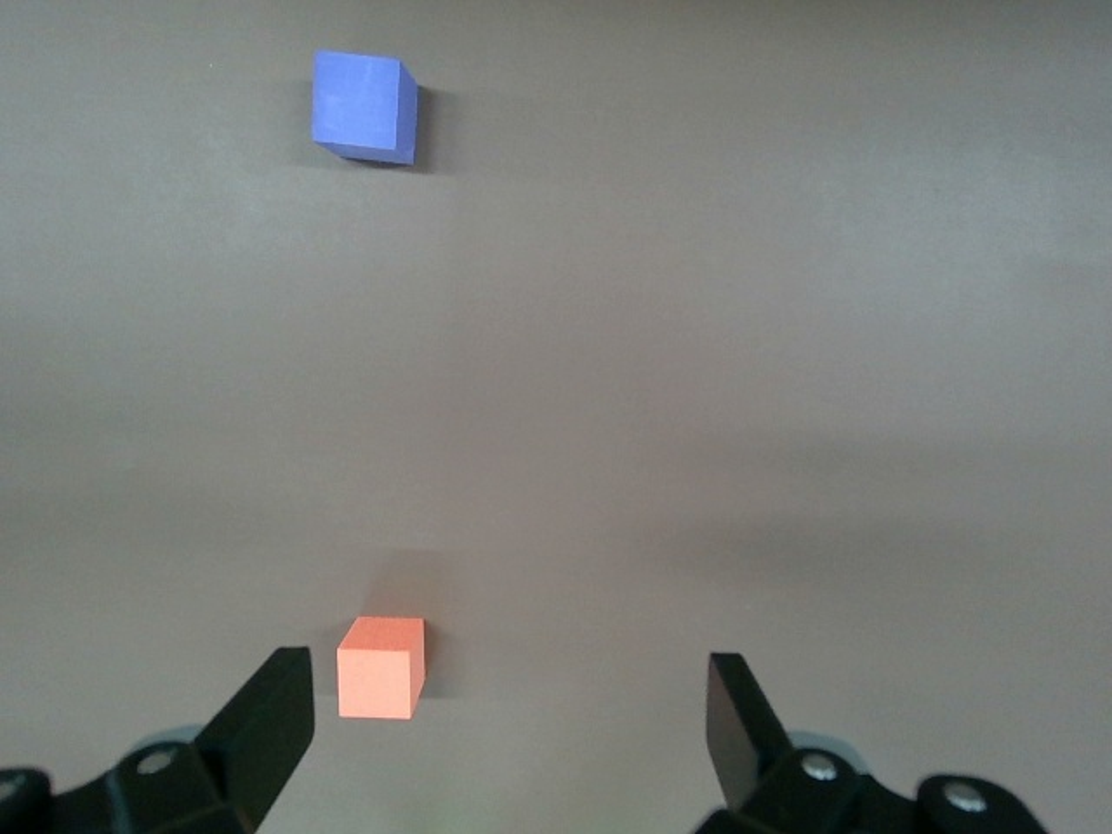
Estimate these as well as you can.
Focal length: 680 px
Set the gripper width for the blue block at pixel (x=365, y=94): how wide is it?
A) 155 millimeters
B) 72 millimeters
B
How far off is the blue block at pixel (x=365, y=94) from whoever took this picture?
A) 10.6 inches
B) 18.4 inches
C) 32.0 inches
B
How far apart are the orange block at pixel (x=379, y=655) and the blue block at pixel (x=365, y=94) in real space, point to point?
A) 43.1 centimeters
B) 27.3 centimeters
A
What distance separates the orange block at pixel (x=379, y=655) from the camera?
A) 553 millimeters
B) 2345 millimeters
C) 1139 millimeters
A
